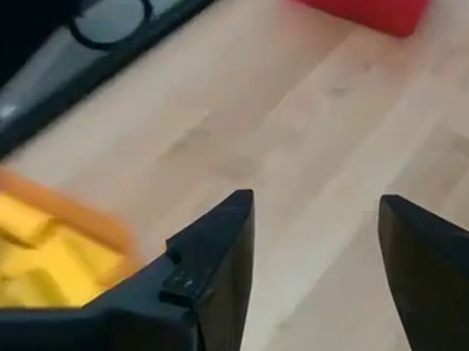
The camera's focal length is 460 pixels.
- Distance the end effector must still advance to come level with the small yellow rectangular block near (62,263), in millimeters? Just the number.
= 195
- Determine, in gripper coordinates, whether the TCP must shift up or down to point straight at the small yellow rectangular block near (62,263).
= down
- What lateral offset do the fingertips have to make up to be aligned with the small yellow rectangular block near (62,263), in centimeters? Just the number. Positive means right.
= -17.4
